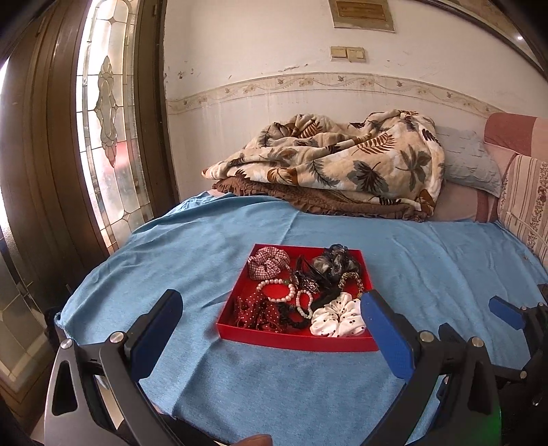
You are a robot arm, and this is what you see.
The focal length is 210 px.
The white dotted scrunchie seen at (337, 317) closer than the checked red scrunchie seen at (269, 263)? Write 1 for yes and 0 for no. 1
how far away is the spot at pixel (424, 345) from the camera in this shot 2.2 inches
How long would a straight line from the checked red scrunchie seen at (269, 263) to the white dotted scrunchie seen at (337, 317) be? 6.7 inches
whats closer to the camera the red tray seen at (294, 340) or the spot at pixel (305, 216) The red tray seen at (294, 340)
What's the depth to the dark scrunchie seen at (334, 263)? 15.1 inches
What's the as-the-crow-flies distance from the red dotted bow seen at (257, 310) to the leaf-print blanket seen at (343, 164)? 21.9 inches
